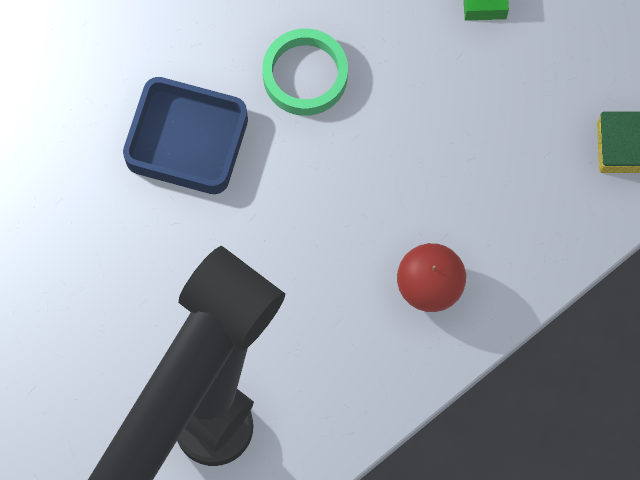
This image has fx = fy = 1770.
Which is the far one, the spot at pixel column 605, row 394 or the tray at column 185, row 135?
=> spot at pixel column 605, row 394
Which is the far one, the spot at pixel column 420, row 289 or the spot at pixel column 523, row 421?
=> spot at pixel column 523, row 421
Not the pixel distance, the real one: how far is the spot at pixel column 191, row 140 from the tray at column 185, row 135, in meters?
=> 0.01
